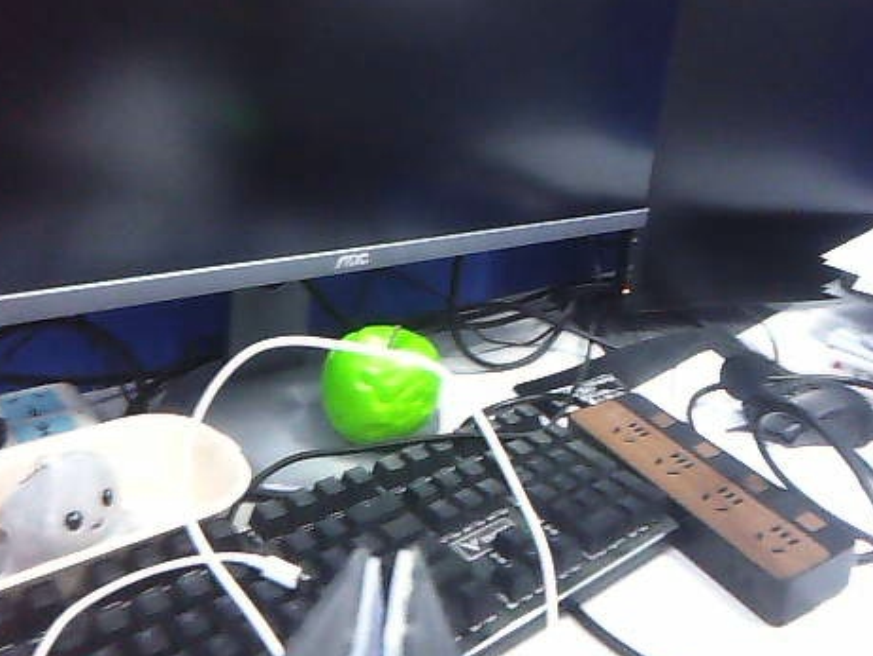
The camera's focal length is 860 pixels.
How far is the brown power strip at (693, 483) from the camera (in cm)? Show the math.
Real size: about 19.2 cm
Edge pixels: (597, 405), (830, 595)
Size in the image = sqrt((830 - 597)^2 + (595 - 405)^2) = 301 px
Distance = focal length * real size / size in the image = 860 * 19.2 / 301 = 54.9 cm
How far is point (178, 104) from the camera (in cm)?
45.9
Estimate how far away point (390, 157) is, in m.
0.560
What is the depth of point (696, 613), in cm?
47.9
